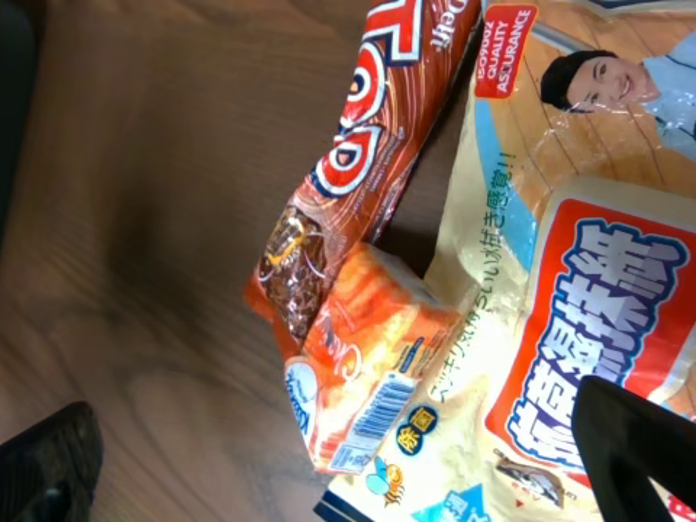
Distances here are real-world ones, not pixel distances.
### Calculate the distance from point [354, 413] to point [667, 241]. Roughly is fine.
about 10 cm

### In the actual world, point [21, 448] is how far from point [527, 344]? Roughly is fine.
about 13 cm

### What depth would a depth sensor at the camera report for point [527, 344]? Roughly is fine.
about 15 cm

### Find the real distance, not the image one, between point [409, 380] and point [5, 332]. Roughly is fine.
about 34 cm

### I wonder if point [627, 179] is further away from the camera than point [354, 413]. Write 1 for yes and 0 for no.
0

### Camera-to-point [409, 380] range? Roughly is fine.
about 16 cm

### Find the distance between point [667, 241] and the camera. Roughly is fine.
about 12 cm

